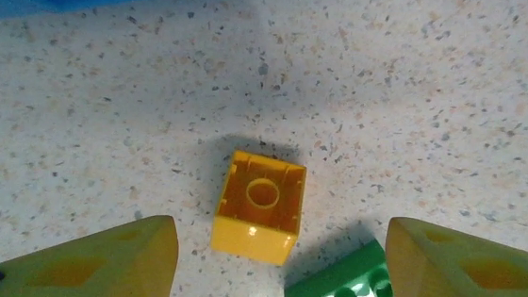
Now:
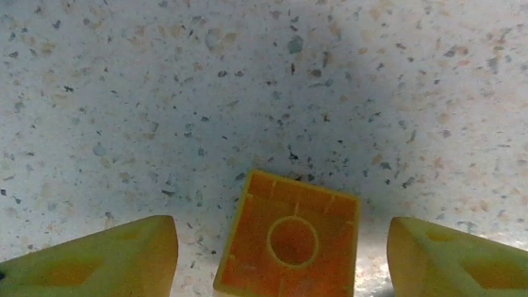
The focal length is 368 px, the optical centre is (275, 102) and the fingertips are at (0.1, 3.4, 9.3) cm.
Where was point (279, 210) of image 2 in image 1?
[253, 176]
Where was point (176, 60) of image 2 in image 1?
[184, 79]
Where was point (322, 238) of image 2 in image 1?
[282, 191]
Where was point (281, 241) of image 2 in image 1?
[255, 195]
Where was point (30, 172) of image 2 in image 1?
[76, 158]
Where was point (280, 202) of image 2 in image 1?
[254, 172]
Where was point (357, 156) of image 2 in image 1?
[305, 142]
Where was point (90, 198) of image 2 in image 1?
[120, 176]
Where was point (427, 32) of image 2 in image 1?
[346, 61]
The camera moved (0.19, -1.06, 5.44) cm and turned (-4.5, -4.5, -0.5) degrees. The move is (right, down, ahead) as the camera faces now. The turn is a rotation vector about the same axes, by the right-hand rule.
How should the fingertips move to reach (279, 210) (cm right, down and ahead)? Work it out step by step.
Match in image 1: (253, 176)
Lens distortion: small
Without the rotation = (253, 176) rotated by (4.5, 4.5, 0.5) degrees = (282, 146)
Parallax in y = 146 − 210 = -64 px
Pixels from centre = 146 − 102 = 44 px
Depth = (focal length × move down − pixels from centre × move ahead) / parallax = (368 × (-1.06) − 44 × 5.44) / (-64) = (-390.08 − 239.36) / (-64) = -629.44 / (-64) = 9.8 cm
Right of the camera = (x − centre x) × depth / focal length = (279 − 275) × 9.8 / 368 = 0.1 cm
Down from the camera = (y − centre y) × depth / focal length = (210 − 102) × 9.8 / 368 = 2.9 cm
From the fingertips = (right, down, depth) − fingertips = (0.1, 2.9, 9.8) − (0.1, 3.4, 9.3) = (0.0, -0.5, 0.5) cm
If I closed now, would that point be between the fingertips? maybe
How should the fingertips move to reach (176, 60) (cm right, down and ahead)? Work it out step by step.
Match in image 1: (184, 79)
Lens distortion: small
Without the rotation = (184, 79) rotated by (4.5, 4.5, 0.5) degrees = (214, 50)
Parallax in x = 214 − 176 = 38 px
Pixels from centre = 214 − 275 = -61 px
Depth = (focal length × move right − pixels from centre × move ahead) / parallax = (368 × 0.19 − (-61) × 5.44) / 38 = (69.92 − (-331.84)) / 38 = 401.76 / 38 = 10.6 cm
Right of the camera = (x − centre x) × depth / focal length = (176 − 275) × 10.6 / 368 = -2.9 cm
Down from the camera = (y − centre y) × depth / focal length = (60 − 102) × 10.6 / 368 = -1.2 cm
From the fingertips = (right, down, depth) − fingertips = (-2.9, -1.2, 10.6) − (0.1, 3.4, 9.3) = (-3.0, -4.6, 1.3) cm
If I closed now, would that point be between the fingertips? no
